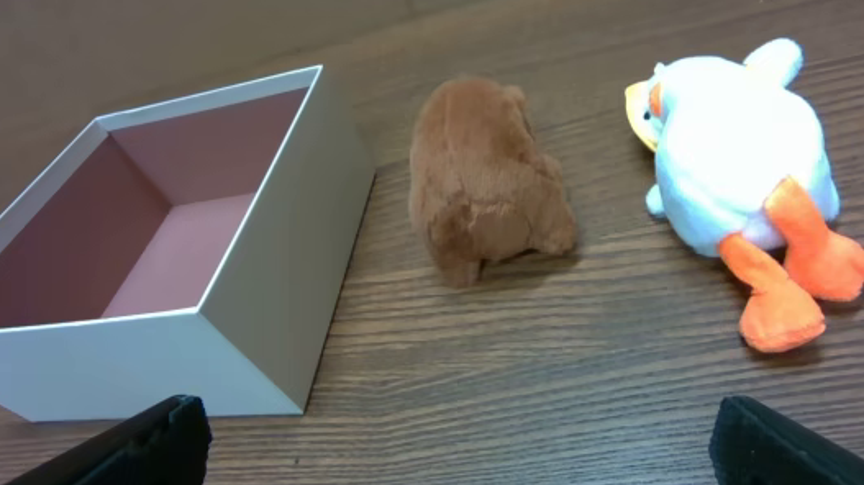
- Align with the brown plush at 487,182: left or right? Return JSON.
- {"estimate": "right"}
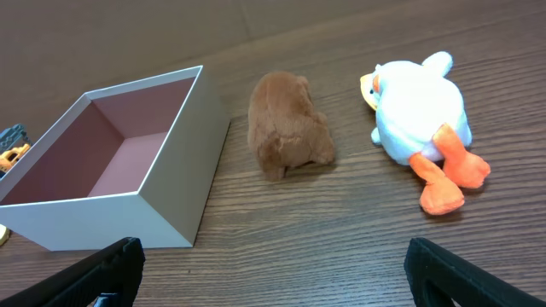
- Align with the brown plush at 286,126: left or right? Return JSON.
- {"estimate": "right"}
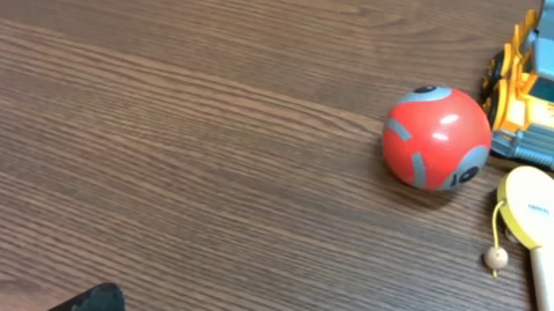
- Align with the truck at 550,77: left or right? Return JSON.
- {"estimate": "right"}
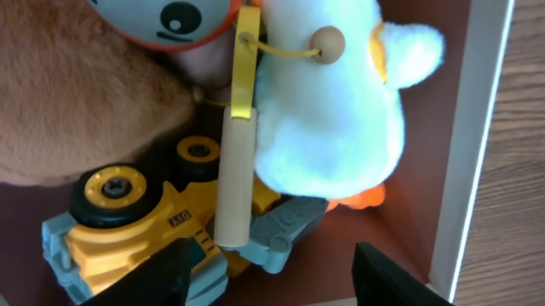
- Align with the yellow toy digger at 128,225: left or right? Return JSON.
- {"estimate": "left"}
